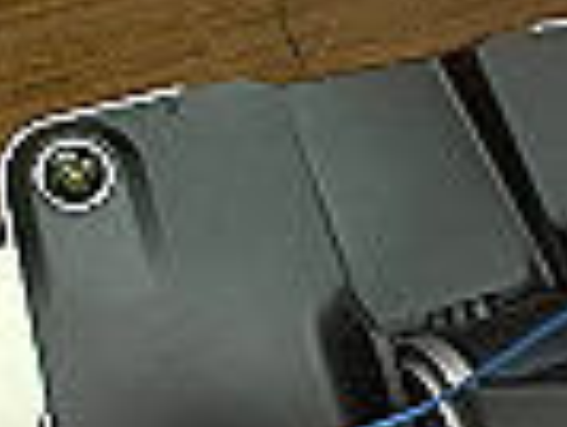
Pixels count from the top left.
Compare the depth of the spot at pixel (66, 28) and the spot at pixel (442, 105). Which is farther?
The spot at pixel (66, 28).
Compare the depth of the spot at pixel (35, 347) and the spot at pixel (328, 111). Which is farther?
The spot at pixel (328, 111).
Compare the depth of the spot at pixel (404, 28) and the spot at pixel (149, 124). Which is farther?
The spot at pixel (404, 28).
